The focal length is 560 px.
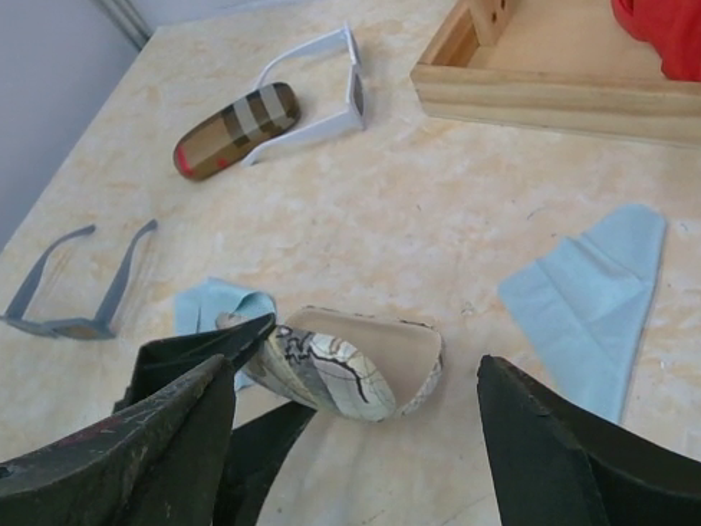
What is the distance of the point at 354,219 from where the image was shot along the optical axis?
53.0 cm

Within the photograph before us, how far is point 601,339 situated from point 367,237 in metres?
0.22

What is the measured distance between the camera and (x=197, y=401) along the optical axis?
0.372ft

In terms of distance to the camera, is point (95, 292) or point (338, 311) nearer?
point (338, 311)

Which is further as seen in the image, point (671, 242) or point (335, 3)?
point (335, 3)

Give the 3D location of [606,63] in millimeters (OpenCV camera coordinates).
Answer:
(230, -178, 500)

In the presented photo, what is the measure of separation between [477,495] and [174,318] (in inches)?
13.37

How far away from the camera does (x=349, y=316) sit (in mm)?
437

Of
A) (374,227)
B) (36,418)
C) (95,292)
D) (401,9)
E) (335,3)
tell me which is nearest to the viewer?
(374,227)

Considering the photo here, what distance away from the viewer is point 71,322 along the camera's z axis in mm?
574

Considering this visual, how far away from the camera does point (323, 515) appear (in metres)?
0.39

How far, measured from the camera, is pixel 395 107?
59.2cm

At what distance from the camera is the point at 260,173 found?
0.62 m

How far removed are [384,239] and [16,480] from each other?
441mm

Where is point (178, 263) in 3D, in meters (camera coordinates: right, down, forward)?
(-0.180, 0.001, 0.599)

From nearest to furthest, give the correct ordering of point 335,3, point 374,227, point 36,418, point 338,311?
point 338,311, point 374,227, point 36,418, point 335,3

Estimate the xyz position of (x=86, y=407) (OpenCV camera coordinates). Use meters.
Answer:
(-0.252, 0.138, 0.539)

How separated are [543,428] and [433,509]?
0.30 metres

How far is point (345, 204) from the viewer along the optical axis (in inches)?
21.43

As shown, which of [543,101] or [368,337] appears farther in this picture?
[543,101]

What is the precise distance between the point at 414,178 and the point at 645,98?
20.1cm

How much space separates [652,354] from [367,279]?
8.99 inches

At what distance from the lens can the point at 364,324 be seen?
16.58 inches
